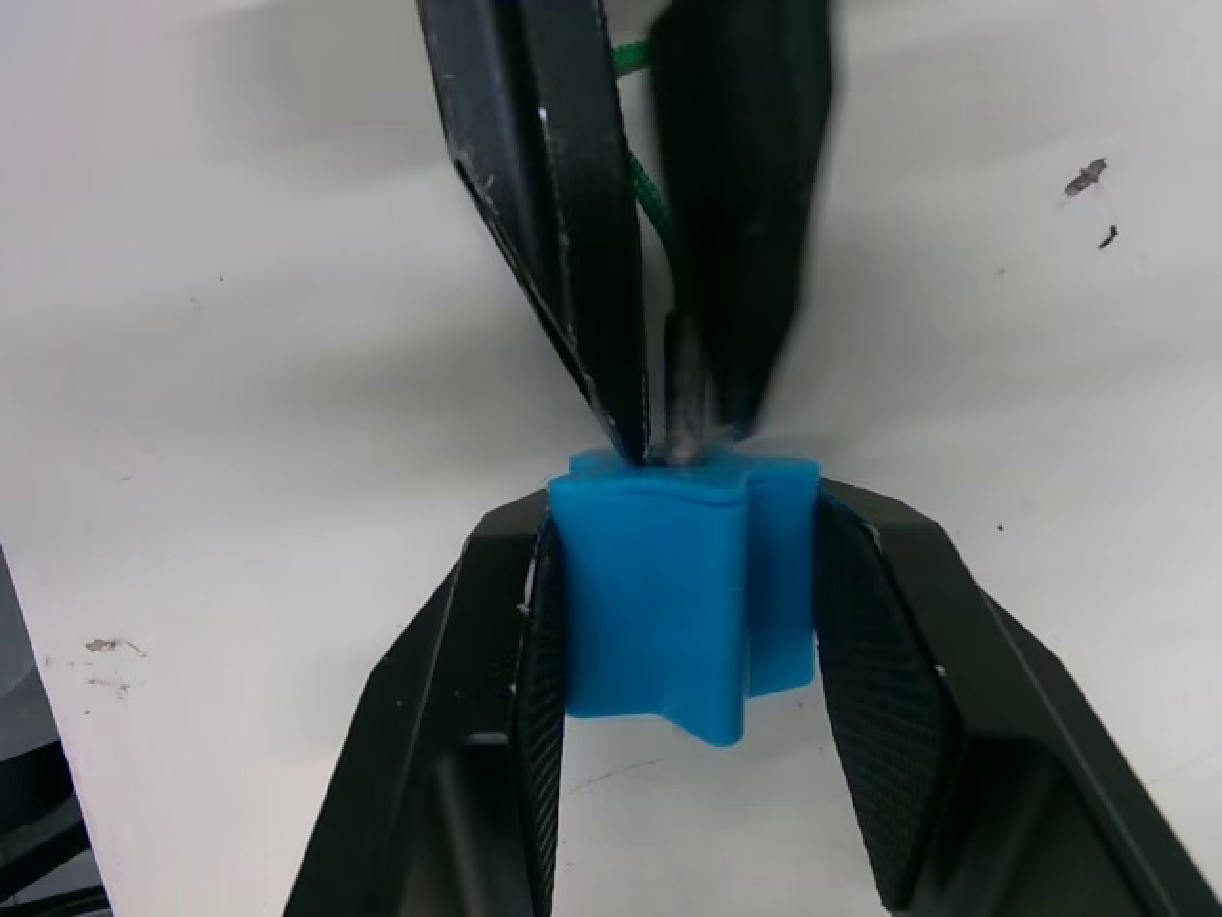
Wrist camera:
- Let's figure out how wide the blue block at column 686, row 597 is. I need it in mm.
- 29 millimetres
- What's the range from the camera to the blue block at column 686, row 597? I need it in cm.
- 8.0 centimetres
